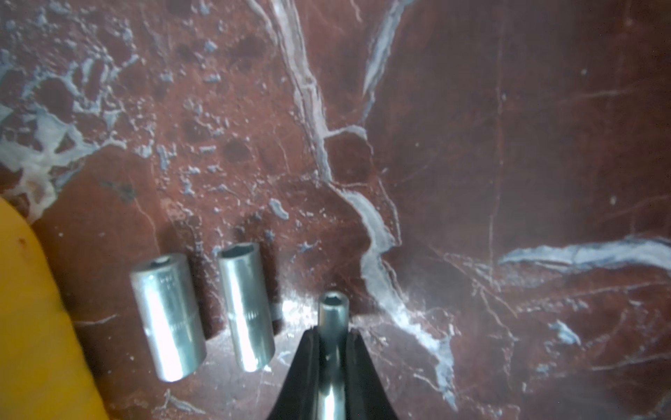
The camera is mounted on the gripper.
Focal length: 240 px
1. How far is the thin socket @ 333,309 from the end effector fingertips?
0.7 inches
